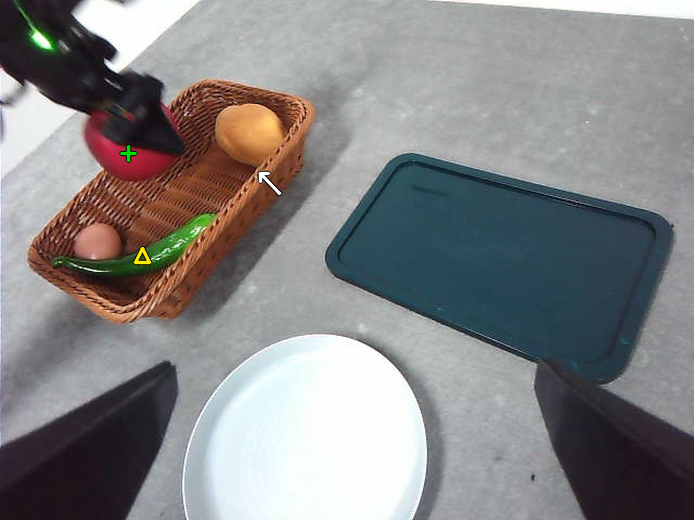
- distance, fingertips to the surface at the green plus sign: 37.3 centimetres
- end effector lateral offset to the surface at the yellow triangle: left by 20.9 centimetres
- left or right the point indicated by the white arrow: left
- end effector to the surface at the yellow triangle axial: 34.7 centimetres
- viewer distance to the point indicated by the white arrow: 46.8 centimetres
